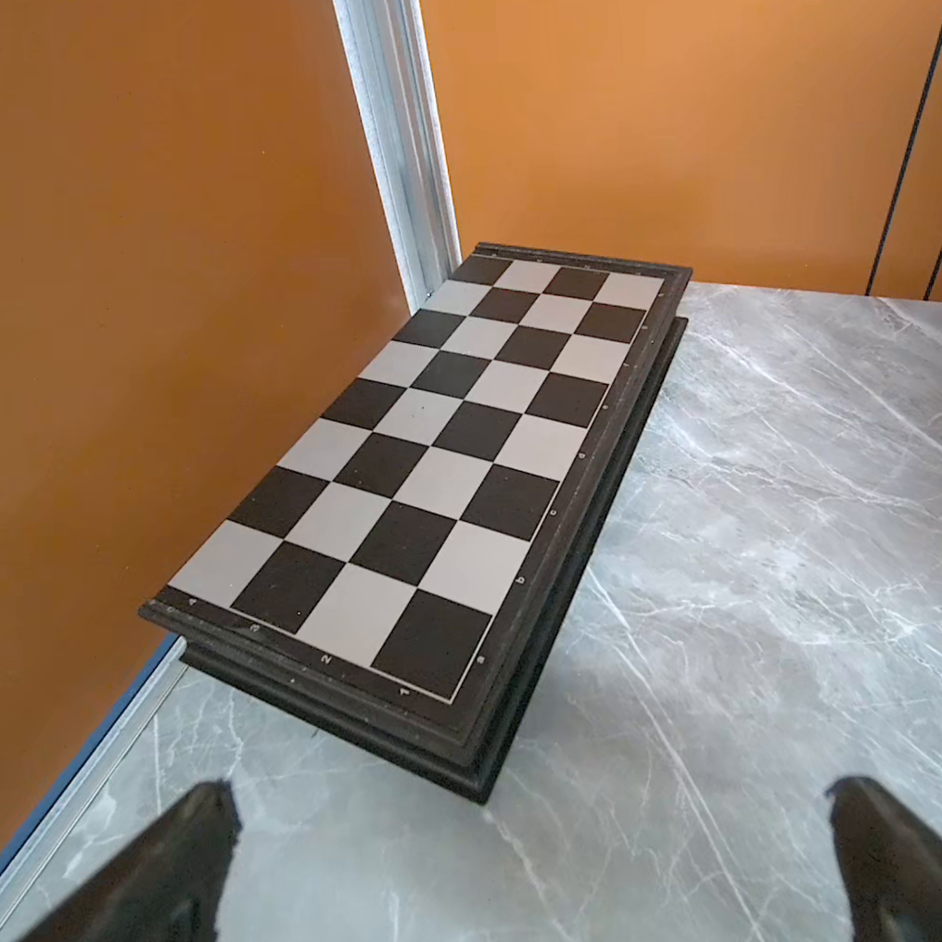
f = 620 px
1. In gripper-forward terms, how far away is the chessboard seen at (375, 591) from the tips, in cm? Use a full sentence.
The approach-axis offset between the TCP and the chessboard seen at (375, 591) is 14.3 cm.
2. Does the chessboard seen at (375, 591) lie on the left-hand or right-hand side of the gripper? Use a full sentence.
For alignment with the chessboard seen at (375, 591), the direction of travel is left.
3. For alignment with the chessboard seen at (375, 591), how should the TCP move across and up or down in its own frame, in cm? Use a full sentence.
The in-plane displacement from the gripper axis to the chessboard seen at (375, 591) amounts to 6.7 cm left and 7.3 cm down.
